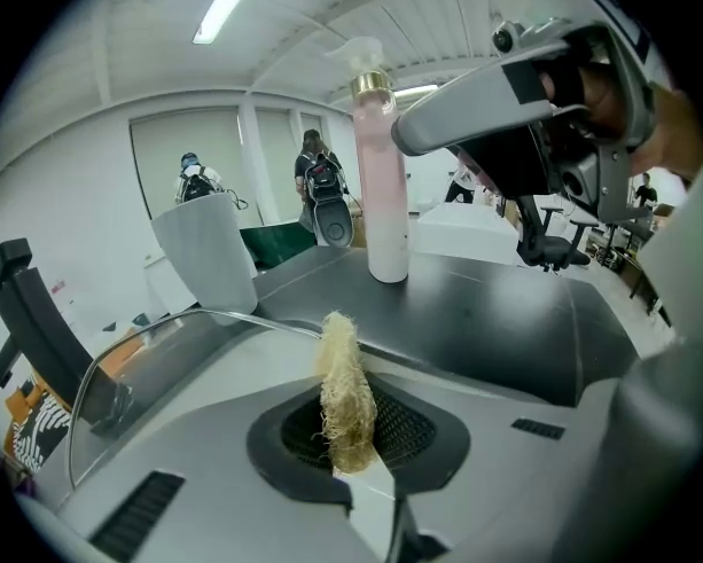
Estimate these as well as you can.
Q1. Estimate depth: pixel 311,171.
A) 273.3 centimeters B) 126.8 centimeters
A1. B)

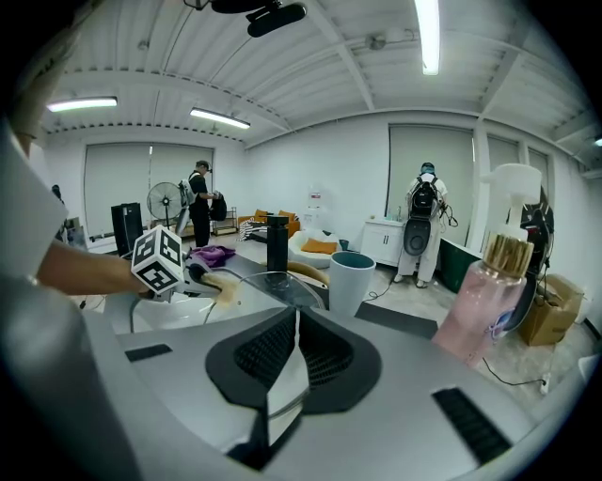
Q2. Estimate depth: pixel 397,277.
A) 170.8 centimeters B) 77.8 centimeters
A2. A)

